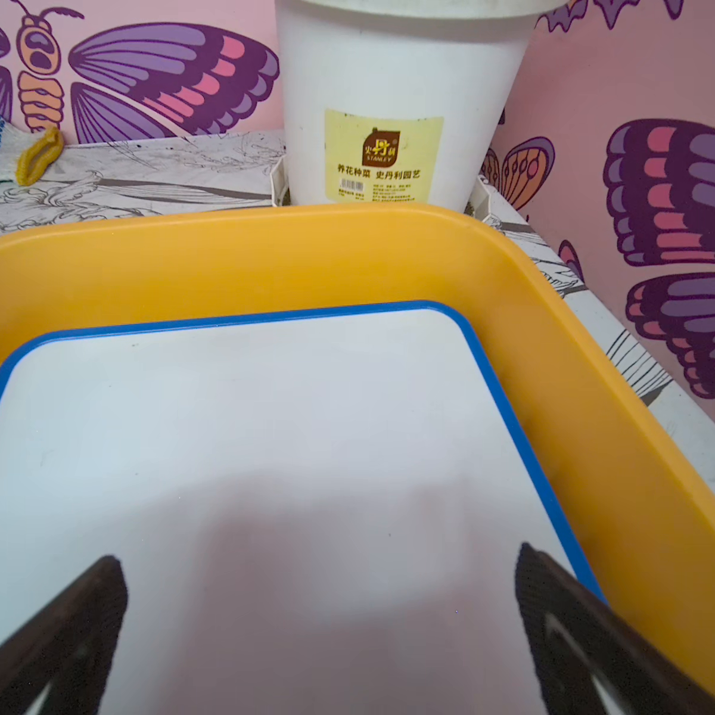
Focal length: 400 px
1. Before grasping the shallow yellow-orange plastic storage box at 192,248, what lateral and vertical alignment move is needed? Use cm.
Left: 6.1 cm and up: 4.4 cm.
2. Along the approach direction, how far is the shallow yellow-orange plastic storage box at 192,248 past the fingertips? Use cm.
12.3 cm.
